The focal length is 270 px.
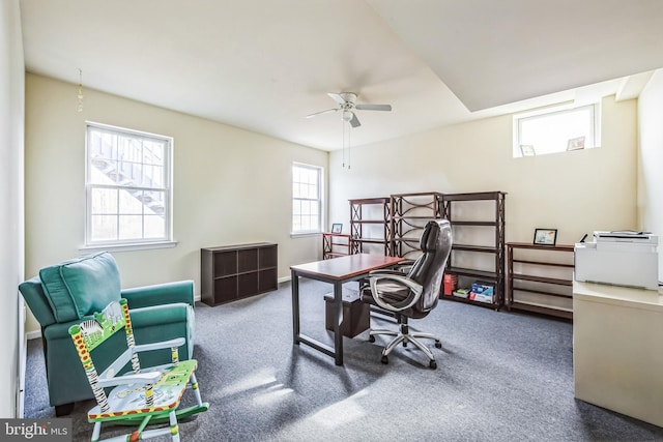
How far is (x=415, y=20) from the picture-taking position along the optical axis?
156 centimetres

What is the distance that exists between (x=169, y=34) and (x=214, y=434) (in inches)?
115

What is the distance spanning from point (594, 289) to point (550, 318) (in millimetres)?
1820

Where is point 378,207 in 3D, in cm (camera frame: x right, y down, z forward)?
(93, -27, 542)

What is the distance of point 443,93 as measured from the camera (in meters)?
3.29

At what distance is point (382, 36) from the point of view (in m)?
2.24

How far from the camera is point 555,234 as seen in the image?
142 inches

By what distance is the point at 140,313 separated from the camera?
195 centimetres

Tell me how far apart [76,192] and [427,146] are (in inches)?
195

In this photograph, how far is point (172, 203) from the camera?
3854 millimetres

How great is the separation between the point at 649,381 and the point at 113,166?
17.2ft

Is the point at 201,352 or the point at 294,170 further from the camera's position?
the point at 294,170

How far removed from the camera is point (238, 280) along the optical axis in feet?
14.0

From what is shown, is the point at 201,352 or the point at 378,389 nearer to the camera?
the point at 378,389

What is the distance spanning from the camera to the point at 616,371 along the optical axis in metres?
1.79

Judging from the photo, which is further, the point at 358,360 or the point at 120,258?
the point at 120,258

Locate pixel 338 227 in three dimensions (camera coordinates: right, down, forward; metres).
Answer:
(0.15, 0.14, 6.01)

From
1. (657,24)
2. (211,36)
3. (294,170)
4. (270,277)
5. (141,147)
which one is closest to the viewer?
(657,24)

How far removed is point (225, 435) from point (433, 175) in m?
4.42

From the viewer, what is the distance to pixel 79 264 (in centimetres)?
187

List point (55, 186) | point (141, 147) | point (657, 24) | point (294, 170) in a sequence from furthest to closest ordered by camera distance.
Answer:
1. point (294, 170)
2. point (141, 147)
3. point (55, 186)
4. point (657, 24)

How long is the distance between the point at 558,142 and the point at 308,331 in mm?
4127

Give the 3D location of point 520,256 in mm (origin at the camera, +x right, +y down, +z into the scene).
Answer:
(2688, 501, 3898)
